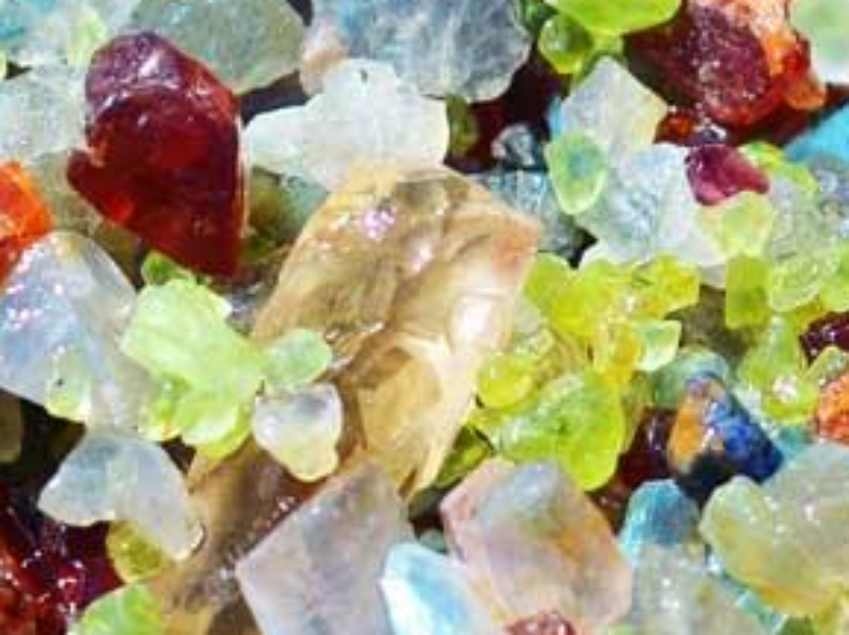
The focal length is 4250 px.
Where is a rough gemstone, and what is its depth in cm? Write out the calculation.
Position in the image: (163, 151)
Edge pixels: (116, 39), (215, 274)
Span in the image = sqrt((215 - 116)**2 + (274 - 39)**2) = 255 px
Real span ~ 1.8 cm
Distance = focal length * real span / span in the image = 4250 * 1.8 / 255 = 30.0 cm
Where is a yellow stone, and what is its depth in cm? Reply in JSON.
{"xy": [389, 371], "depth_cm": 29.0}
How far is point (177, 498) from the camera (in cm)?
28.6
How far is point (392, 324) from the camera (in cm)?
29.0
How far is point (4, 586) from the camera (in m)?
0.290
